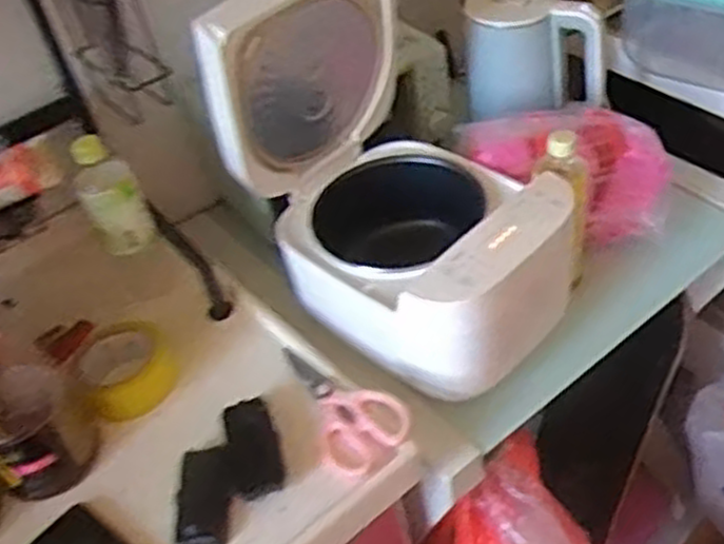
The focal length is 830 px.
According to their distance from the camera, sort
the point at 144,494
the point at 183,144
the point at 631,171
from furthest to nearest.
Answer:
the point at 183,144, the point at 631,171, the point at 144,494

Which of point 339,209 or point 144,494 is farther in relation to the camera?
point 339,209

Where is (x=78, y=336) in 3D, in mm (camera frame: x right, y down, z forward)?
(-320, 73, 944)

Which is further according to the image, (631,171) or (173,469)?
(631,171)

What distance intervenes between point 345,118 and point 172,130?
240 mm

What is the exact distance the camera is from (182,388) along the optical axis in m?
0.876

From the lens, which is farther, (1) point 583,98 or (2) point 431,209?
(1) point 583,98

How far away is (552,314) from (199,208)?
53.3 cm

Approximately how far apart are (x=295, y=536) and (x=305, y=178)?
0.407m

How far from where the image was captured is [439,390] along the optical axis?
86.0 centimetres

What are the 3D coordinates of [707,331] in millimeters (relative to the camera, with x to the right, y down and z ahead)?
(559, 96, 1315)

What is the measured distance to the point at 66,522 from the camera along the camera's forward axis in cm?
77.1

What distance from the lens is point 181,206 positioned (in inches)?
45.16

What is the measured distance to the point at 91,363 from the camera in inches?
35.31

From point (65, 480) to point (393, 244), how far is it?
1.493 ft

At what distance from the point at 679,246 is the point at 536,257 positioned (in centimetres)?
26.9

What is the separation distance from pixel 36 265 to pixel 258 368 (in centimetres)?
29.5

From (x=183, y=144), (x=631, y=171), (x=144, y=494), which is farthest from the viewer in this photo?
(x=183, y=144)

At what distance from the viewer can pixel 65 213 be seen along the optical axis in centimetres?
94.3

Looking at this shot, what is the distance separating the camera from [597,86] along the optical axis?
107.4cm

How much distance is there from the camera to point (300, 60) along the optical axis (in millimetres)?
851

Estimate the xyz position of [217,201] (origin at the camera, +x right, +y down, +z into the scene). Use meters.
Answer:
(-0.207, -0.100, 1.195)

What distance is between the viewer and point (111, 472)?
0.807 m
